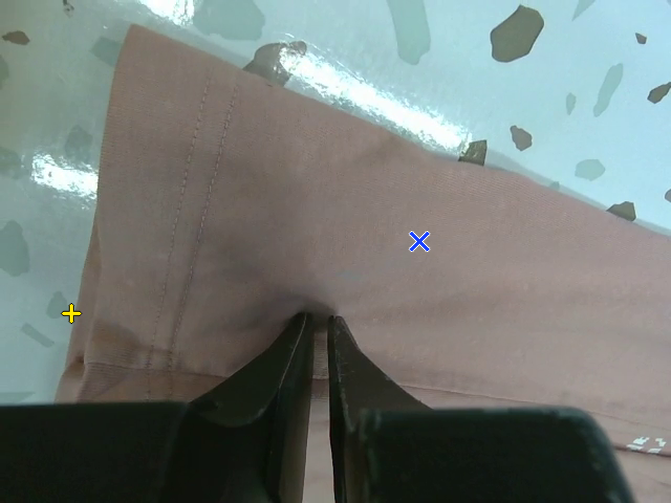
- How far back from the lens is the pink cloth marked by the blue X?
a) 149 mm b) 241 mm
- a
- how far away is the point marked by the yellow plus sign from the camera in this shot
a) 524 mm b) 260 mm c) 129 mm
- c
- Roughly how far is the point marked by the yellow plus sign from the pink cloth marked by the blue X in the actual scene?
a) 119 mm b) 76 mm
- a
